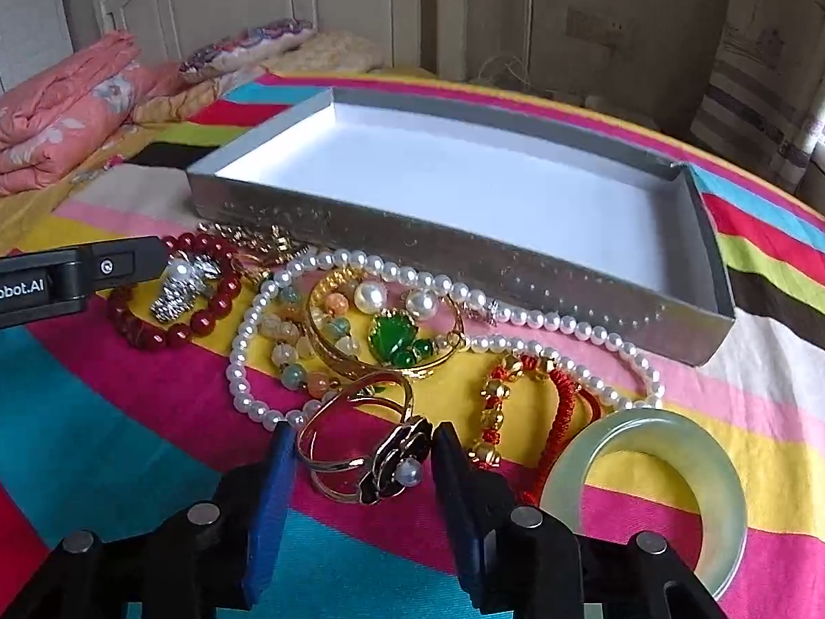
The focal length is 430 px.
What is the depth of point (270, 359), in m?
0.16
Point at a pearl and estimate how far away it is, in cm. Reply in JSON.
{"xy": [421, 302], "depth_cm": 17.1}
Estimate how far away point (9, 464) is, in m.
0.14
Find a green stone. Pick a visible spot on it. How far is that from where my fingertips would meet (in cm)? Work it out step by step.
Where the fingertips would meet: pixel (365, 448), depth ≈ 12.9 cm
Green stone: pixel (391, 334), depth ≈ 16.7 cm
Forward = object depth − fingertip depth = 16.7 − 12.9 = 3.8 cm
Right of the fingertips ≈ 1.0 cm
Down from the fingertips ≈ -3.5 cm
Straight-line distance = √(forward² + right² + down²) = √(3.8² + 1.0² + (-3.5)²) = 5.3 cm
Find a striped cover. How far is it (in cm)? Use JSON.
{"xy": [107, 436], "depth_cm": 14.6}
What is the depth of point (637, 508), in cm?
11.4
